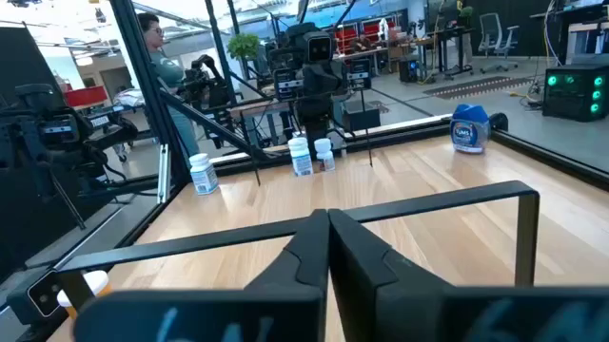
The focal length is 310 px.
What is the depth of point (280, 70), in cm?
56.1
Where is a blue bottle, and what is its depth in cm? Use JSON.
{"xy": [470, 126], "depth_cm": 59.2}
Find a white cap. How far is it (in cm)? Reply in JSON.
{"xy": [96, 278], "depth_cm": 33.5}
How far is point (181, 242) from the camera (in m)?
0.14
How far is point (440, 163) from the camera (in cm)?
59.4
